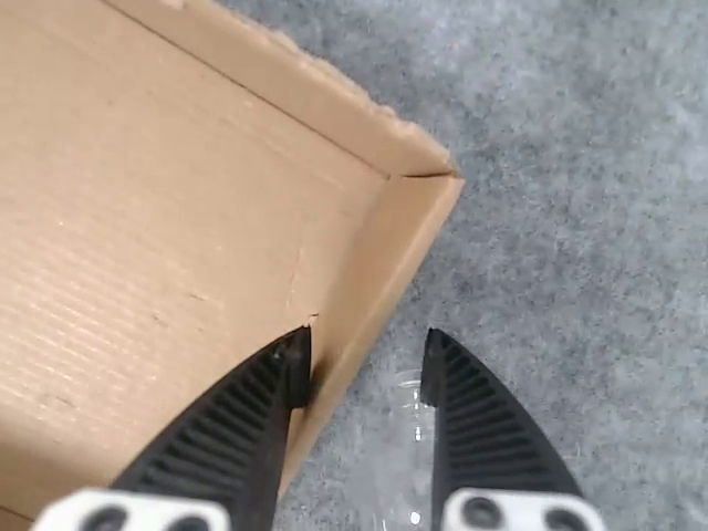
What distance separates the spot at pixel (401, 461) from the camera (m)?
0.168
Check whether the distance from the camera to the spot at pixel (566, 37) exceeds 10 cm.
Yes
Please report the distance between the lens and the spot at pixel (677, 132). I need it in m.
0.165
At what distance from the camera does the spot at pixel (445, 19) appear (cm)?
15.6
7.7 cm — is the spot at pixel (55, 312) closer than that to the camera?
No
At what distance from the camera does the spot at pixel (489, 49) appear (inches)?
6.2
